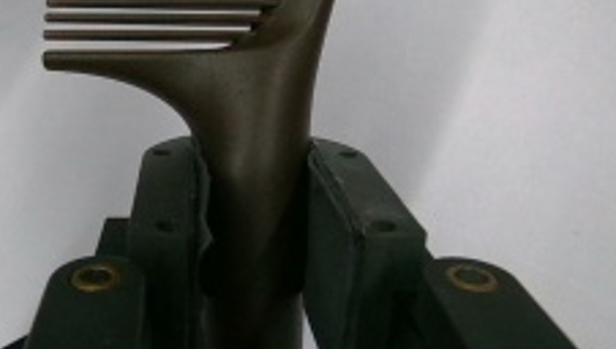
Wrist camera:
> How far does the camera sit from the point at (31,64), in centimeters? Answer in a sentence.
The point at (31,64) lies at roughly 17.5 cm from the camera.
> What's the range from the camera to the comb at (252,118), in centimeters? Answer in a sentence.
From where the picture was taken, the comb at (252,118) is about 8.8 cm away.
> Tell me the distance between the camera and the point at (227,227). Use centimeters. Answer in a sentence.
The camera is separated from the point at (227,227) by 9.0 cm.
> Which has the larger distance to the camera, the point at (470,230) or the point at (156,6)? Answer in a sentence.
Of the point at (470,230) and the point at (156,6), the one farther from the camera is the point at (470,230).
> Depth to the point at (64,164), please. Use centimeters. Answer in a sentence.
The depth of the point at (64,164) is 16.8 cm.
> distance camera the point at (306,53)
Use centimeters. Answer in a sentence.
The camera is separated from the point at (306,53) by 9.0 cm.
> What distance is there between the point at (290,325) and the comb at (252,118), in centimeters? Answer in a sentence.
In the real scene, the point at (290,325) and the comb at (252,118) are separated by 3.3 cm, point to point.
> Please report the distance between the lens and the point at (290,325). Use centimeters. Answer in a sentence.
The distance between the lens and the point at (290,325) is 9.4 cm.
